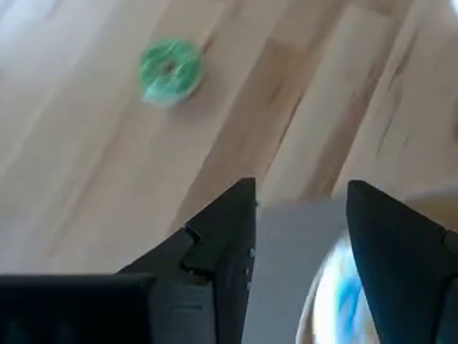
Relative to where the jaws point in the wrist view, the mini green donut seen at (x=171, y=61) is 9mm up.
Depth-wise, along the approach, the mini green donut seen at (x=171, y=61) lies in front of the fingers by 179mm.
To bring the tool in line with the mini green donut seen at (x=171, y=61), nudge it left.
